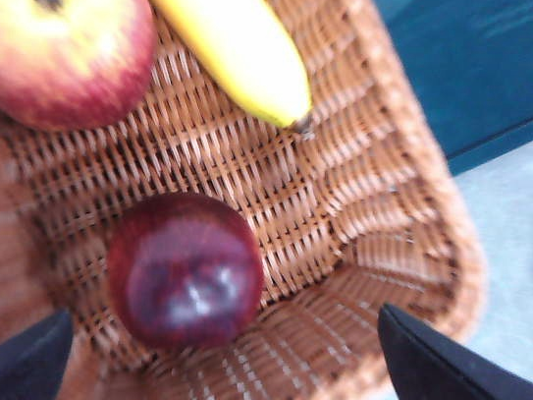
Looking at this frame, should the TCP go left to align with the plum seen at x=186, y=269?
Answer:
yes
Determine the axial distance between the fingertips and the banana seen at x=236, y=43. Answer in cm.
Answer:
9.2 cm
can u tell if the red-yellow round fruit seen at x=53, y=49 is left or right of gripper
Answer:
left
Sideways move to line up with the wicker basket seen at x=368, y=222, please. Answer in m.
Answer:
right by 0.065 m
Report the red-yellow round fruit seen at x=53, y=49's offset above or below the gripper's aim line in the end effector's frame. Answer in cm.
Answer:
up by 6.9 cm
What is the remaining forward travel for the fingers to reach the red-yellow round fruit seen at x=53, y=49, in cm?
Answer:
5.2 cm
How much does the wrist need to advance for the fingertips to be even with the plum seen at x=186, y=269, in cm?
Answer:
3.1 cm
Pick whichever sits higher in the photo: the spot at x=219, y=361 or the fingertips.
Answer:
the fingertips
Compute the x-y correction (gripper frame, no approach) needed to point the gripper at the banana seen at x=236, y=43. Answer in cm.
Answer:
right by 0.3 cm, up by 7.1 cm
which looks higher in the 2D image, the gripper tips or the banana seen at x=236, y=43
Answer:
the banana seen at x=236, y=43
